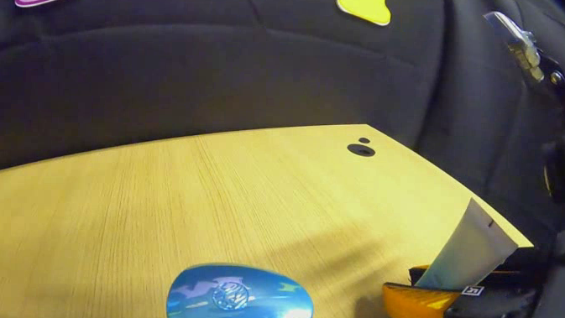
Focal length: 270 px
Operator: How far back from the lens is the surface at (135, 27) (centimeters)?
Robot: 31.0 cm.
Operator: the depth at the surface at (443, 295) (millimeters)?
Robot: 146 mm.
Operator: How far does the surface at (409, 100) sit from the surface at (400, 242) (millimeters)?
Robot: 517 mm.
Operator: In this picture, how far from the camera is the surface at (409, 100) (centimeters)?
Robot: 66.8 cm.
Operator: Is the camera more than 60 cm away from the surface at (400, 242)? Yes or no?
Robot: No.
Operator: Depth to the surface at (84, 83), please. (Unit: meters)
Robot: 0.320 m.
